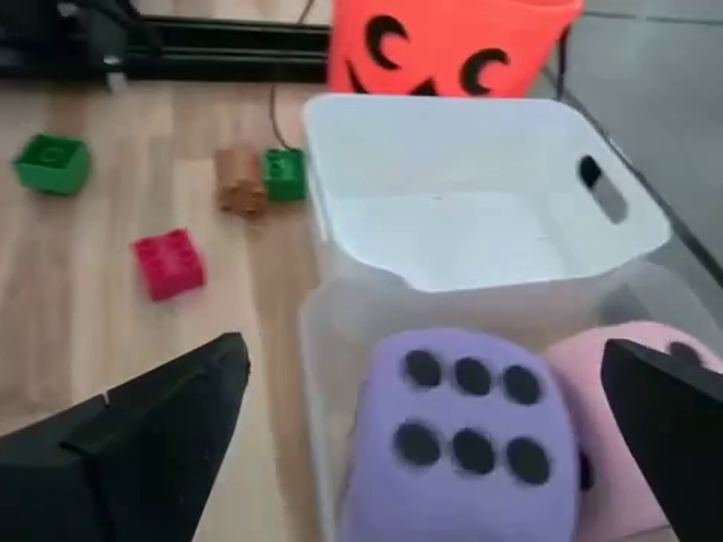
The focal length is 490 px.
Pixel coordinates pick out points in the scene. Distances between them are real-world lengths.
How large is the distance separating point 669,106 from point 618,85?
0.284m

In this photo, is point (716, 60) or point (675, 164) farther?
point (716, 60)

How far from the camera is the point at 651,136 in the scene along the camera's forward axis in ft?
7.513

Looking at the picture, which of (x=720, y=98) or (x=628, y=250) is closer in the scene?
(x=628, y=250)

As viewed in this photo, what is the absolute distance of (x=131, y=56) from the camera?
15.90 inches

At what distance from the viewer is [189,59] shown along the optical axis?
1.376ft

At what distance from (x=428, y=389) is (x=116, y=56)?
36.9cm

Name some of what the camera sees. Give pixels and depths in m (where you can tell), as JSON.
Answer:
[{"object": "purple die", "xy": [464, 438], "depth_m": 0.168}, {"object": "pink die", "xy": [589, 386]}]

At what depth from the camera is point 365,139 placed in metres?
0.319

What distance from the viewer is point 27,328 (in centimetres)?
26.4

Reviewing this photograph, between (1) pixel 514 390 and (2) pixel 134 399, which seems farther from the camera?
(1) pixel 514 390

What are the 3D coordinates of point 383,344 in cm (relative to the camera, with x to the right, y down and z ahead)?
(0.9, 2.9, 19.5)

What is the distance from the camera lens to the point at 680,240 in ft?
5.963

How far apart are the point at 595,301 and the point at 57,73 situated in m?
0.417

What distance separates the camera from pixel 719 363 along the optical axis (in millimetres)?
208

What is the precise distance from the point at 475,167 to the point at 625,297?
14.8 cm

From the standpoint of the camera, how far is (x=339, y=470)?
0.241 metres

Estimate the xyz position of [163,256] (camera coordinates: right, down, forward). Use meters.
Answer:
(-0.112, -0.008, 0.284)
